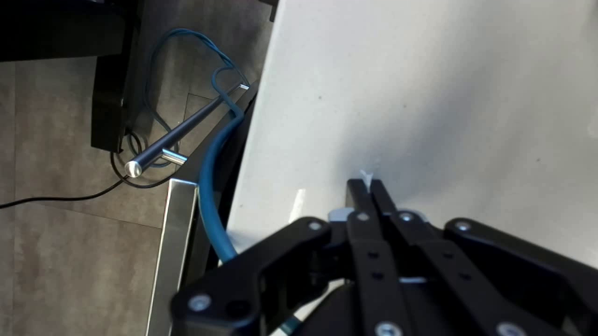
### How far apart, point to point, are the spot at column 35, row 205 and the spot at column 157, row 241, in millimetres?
378 millimetres

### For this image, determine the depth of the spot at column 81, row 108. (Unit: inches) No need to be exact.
38 inches

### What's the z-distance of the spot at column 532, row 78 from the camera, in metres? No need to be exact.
0.16 metres

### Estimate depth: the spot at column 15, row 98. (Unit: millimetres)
952 millimetres

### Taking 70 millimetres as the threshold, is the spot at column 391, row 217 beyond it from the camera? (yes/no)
yes

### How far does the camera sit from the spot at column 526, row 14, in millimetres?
147 millimetres

